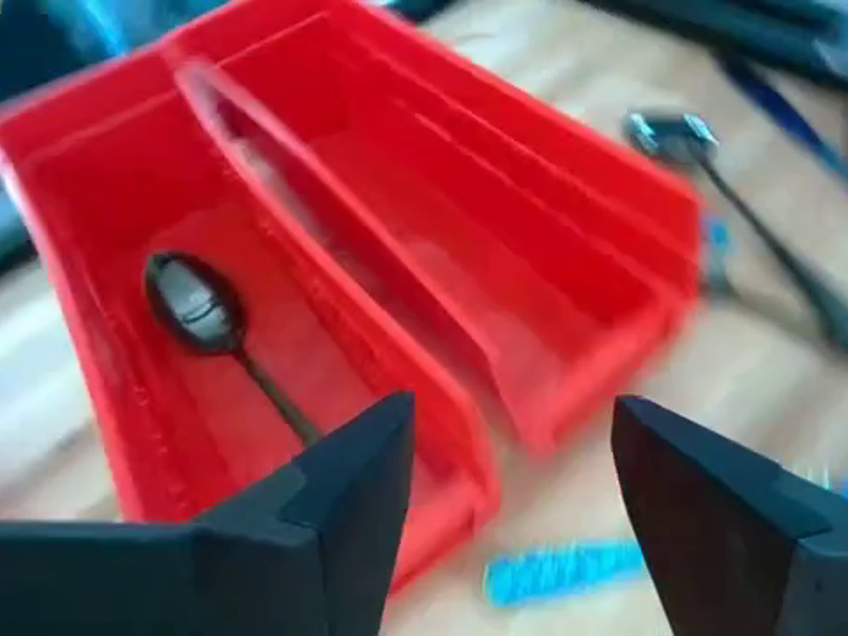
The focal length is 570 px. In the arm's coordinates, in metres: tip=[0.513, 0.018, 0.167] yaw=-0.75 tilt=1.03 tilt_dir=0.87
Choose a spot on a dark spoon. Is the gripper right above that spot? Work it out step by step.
Dark spoon: at (205, 310)
Going straight down, the gripper lands at: (504, 610)
Error right in the picture ~ -0.150 m
Error up in the picture ~ 0.142 m
Picture right, in the arm's axes = (cos(yaw), sin(yaw)) = (cos(-0.75), sin(-0.75)) = (0.732, -0.682)
Picture up, in the arm's axes = (-sin(yaw), cos(yaw)) = (0.682, 0.732)
Move = error right * picture right + error up * picture up = -0.150 * (0.732, -0.682) + 0.142 * (0.682, 0.732) = (-0.013, 0.206) m
Target = tip + move = (0.513, 0.018) + (-0.013, 0.206) = (0.500, 0.224) m
Length of the move = sqrt((-0.013)**2 + 0.206**2) = 0.206 m
Lined up (within 0.02 m)? 0.206 >= 0.02, so no
